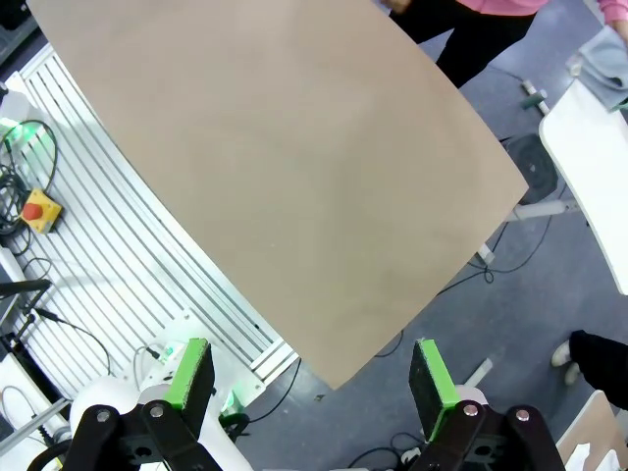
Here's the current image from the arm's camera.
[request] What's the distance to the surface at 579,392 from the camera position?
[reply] approximately 174.2 centimeters
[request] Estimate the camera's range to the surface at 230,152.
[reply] approximately 59.4 centimeters
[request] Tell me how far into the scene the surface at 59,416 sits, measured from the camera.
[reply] approximately 61.3 centimeters
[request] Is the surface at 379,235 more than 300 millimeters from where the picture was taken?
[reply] yes
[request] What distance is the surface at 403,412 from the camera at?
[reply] approximately 155.6 centimeters
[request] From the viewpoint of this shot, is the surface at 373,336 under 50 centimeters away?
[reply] no
